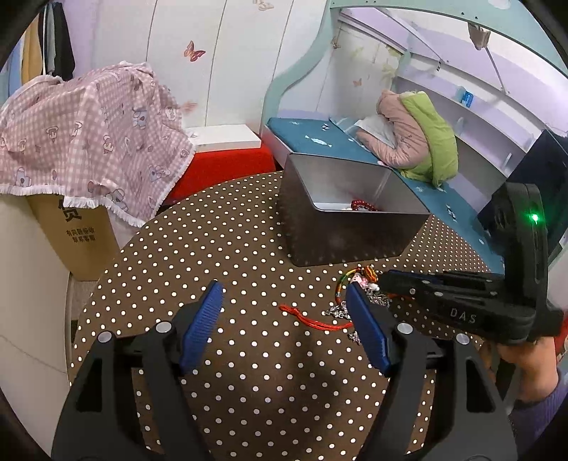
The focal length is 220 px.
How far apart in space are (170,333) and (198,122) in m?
1.41

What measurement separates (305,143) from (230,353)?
116.3cm

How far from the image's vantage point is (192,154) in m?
0.99

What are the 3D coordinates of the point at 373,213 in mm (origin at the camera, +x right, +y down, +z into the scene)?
(74, -12, 168)

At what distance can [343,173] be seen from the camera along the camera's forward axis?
0.25 m

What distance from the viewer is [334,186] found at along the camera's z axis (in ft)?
0.85

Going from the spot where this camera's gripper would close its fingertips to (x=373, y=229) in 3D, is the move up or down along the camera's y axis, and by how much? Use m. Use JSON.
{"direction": "up", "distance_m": 0.033}

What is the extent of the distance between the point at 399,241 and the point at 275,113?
54.71 inches

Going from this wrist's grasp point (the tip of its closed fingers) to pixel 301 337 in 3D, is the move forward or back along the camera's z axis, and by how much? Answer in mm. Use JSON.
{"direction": "forward", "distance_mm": 21}

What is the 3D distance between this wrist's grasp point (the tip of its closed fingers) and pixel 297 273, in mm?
65

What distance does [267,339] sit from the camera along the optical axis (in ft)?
0.48

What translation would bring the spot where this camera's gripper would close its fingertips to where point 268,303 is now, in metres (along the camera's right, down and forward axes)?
(-0.013, 0.025, 0.038)

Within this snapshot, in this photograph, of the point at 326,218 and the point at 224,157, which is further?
the point at 224,157

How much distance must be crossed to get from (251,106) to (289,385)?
1.47 meters

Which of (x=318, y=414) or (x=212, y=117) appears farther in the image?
(x=212, y=117)

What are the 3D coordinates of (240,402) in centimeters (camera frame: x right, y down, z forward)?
(-2.9, 11.4, 10.7)

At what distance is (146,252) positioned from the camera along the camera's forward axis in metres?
0.17

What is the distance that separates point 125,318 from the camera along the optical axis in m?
0.13

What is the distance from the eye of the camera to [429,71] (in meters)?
1.14

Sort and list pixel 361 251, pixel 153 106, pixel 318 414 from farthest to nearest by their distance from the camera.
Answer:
pixel 153 106 > pixel 361 251 > pixel 318 414

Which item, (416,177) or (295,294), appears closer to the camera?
(295,294)

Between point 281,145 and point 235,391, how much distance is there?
1.23 metres

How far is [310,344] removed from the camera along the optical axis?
0.485ft

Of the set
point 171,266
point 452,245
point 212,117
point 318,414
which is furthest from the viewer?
point 212,117

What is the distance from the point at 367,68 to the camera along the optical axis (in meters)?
1.29

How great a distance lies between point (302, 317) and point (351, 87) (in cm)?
177.7

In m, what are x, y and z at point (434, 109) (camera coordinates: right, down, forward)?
(0.982, -0.776, 1.009)
